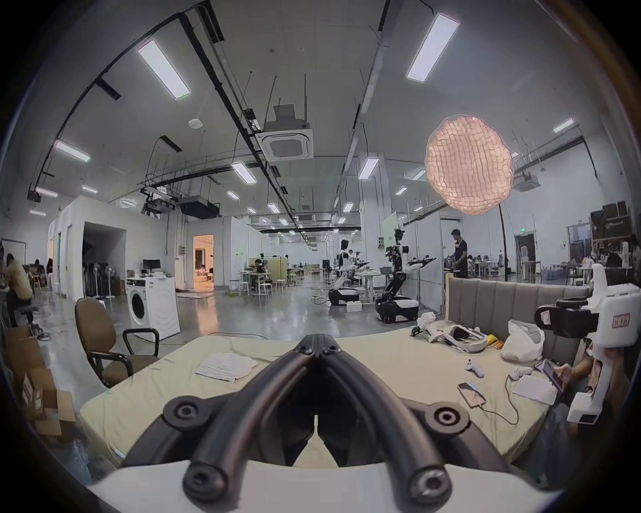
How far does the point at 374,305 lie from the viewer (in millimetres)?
4041

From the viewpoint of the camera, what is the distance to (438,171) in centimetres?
136.7

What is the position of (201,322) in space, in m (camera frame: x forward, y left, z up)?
(2.917, 2.212, -1.211)

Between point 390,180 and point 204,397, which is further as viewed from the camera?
point 390,180

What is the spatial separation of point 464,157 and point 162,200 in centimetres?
836.7

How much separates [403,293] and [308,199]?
236.74 inches

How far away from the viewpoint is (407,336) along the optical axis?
3.722 feet

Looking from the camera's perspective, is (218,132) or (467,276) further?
(218,132)

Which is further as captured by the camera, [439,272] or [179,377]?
[439,272]

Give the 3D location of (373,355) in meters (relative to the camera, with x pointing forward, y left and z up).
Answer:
(0.918, -0.284, -0.537)

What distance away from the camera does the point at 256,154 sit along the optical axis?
3877mm

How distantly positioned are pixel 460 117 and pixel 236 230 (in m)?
7.497

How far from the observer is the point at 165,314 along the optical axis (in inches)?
76.60

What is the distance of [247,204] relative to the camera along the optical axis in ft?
24.862

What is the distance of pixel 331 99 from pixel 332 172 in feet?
12.466

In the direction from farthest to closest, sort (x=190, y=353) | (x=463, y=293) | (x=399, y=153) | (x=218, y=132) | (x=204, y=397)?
(x=399, y=153) > (x=218, y=132) > (x=463, y=293) > (x=190, y=353) > (x=204, y=397)

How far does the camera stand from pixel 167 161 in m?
4.996

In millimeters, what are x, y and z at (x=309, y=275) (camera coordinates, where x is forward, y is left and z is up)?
(7516, 448, -709)

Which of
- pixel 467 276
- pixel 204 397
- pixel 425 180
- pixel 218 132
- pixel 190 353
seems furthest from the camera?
pixel 425 180

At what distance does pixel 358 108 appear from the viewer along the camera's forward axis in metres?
3.740

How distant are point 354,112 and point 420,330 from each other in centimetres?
543.8

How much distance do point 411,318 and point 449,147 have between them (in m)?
2.538

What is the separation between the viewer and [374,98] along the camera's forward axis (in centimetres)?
358.4
